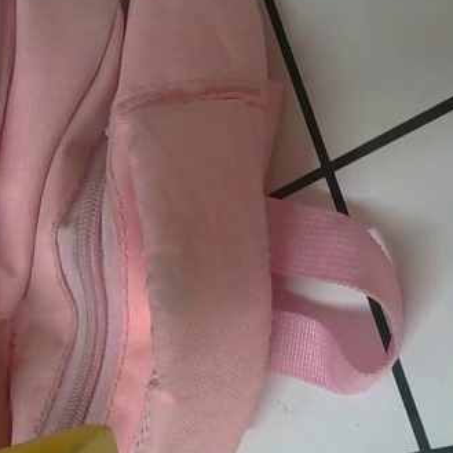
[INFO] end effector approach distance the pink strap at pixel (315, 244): 10 cm.
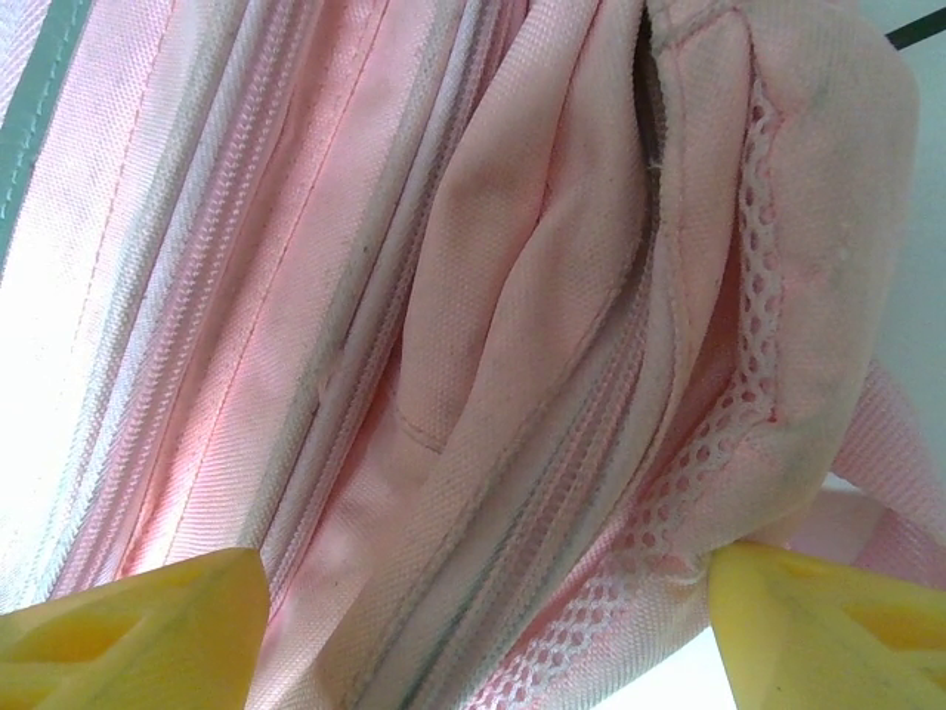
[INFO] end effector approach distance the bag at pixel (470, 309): 2 cm.
